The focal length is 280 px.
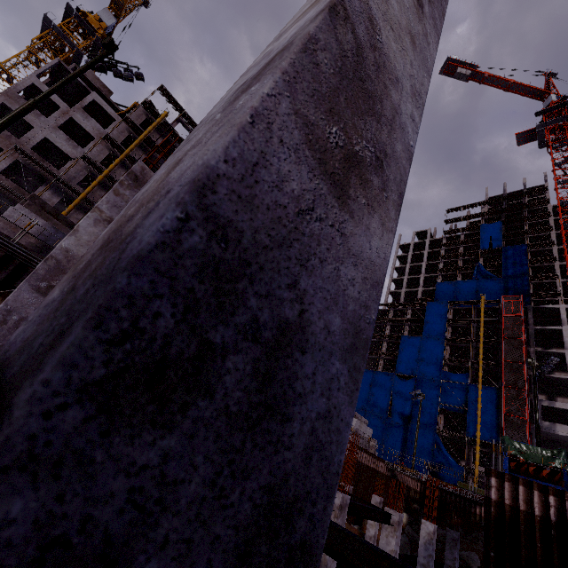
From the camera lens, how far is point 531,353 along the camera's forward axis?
44.7 metres

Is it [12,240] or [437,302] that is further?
[437,302]

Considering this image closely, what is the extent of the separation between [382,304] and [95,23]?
73.4 meters

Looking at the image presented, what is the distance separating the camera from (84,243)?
455 centimetres

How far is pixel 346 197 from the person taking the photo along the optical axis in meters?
0.75

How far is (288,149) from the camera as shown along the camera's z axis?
0.59m

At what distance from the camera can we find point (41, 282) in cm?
412

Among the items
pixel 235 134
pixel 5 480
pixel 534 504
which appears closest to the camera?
pixel 5 480

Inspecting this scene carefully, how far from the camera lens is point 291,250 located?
0.57 m

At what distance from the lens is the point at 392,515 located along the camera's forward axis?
1175cm

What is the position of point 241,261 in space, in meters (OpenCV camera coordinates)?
(-0.07, -0.04, 0.48)

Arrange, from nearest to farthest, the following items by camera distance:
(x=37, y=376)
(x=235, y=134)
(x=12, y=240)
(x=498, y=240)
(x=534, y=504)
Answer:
(x=37, y=376)
(x=235, y=134)
(x=12, y=240)
(x=534, y=504)
(x=498, y=240)

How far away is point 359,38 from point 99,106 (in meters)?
46.5

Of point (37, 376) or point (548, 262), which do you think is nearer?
point (37, 376)

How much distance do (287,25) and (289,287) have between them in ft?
5.42

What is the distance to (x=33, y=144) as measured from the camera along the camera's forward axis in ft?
98.6

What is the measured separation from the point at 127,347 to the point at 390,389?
5951cm

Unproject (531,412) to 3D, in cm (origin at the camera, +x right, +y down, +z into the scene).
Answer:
(3818, 1981, 4388)

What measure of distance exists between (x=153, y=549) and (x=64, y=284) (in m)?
0.58

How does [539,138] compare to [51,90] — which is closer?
[51,90]

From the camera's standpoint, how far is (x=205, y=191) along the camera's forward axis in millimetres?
435

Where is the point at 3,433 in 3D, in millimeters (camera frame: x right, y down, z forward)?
(-256, 137, 259)

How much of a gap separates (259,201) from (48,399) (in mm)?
401
